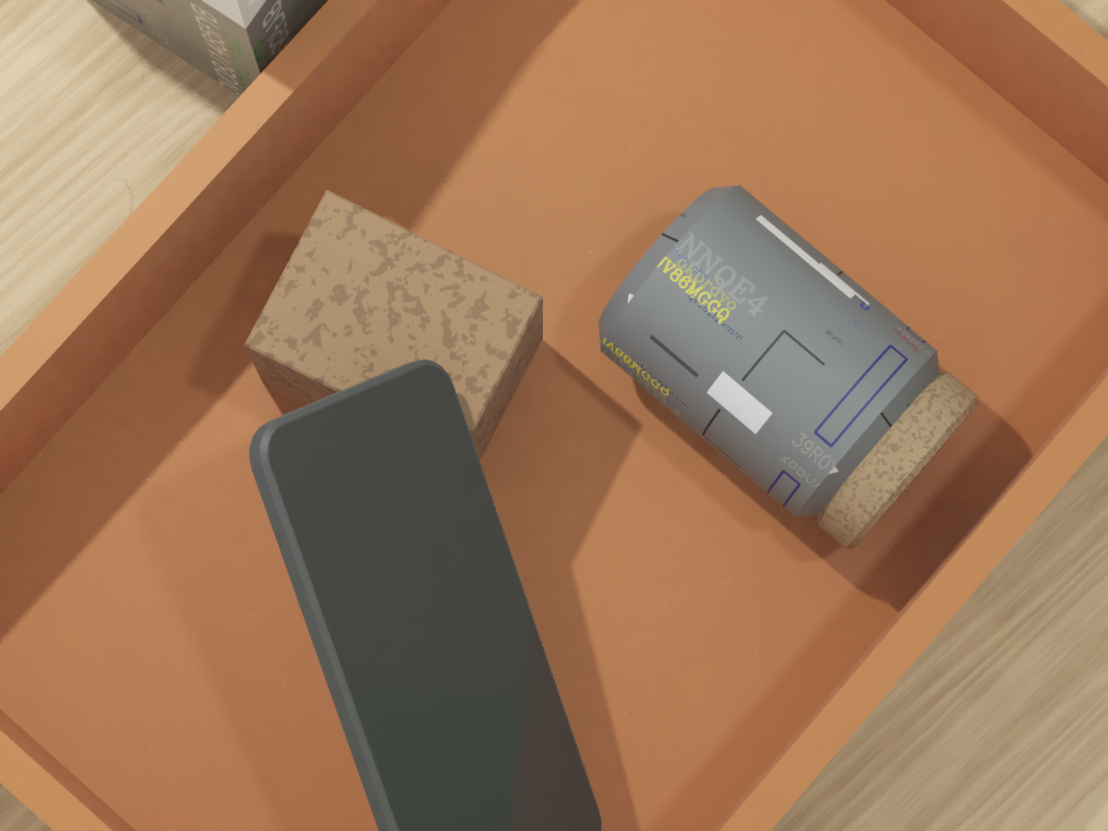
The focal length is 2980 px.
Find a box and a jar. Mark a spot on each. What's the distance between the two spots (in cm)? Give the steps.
Box: at (392, 316), depth ≈ 88.4 cm
Jar: at (783, 363), depth ≈ 88.2 cm
Offset in the image plane ≈ 11.7 cm
Depth offset = 88.4 − 88.2 = 0.2 cm
Straight-line distance = √(offset in the image plane² + depth offset²) = √(11.7² + 0.2²) = 11.7 cm
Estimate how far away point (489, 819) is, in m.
0.856
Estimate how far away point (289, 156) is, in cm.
93.9
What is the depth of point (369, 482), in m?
0.844
